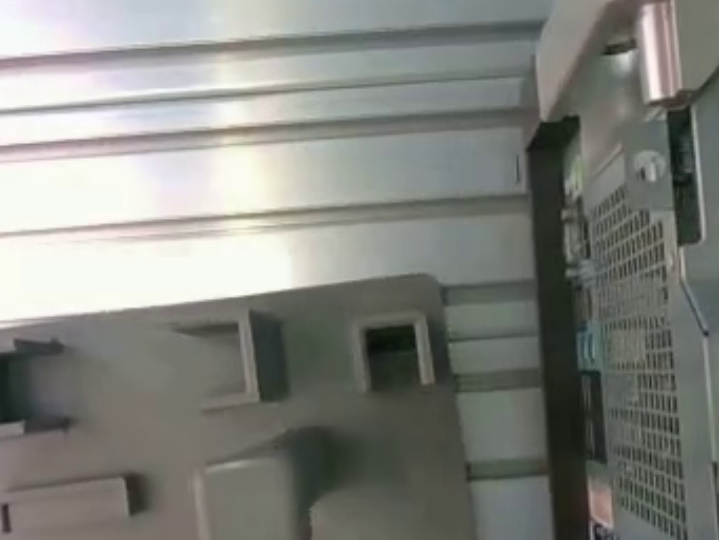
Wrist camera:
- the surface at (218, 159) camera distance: 39 centimeters
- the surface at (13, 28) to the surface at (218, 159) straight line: 11 centimeters
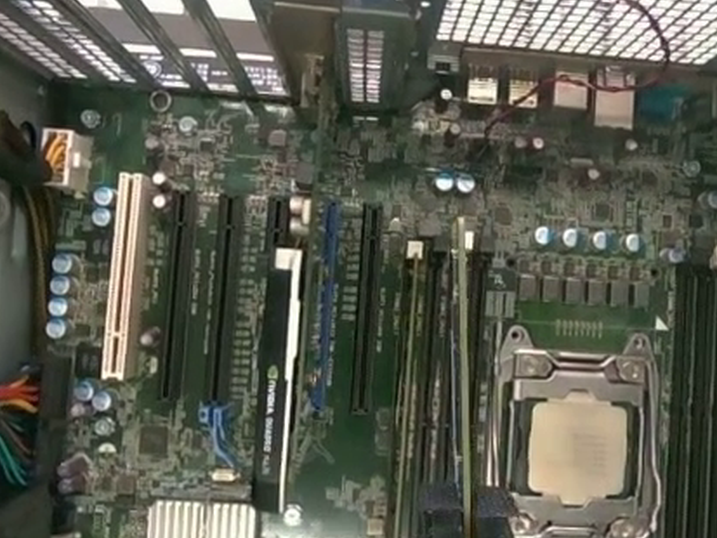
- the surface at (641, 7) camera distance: 22 centimeters
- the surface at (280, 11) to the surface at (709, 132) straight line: 21 centimeters
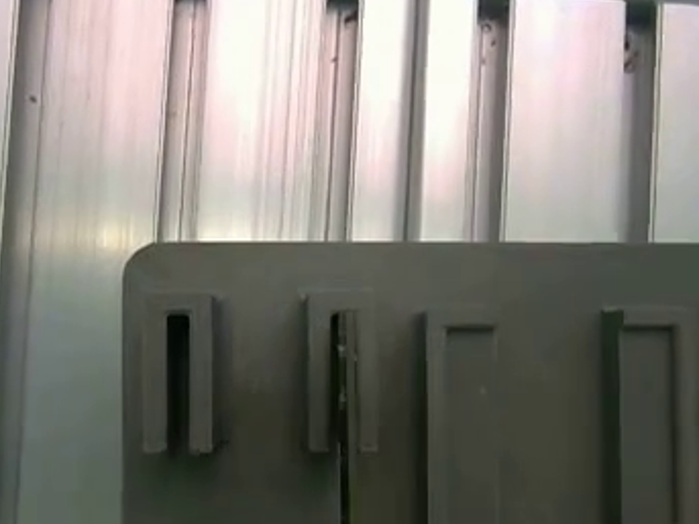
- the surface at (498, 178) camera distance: 22 centimeters
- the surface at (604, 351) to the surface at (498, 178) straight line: 5 centimeters
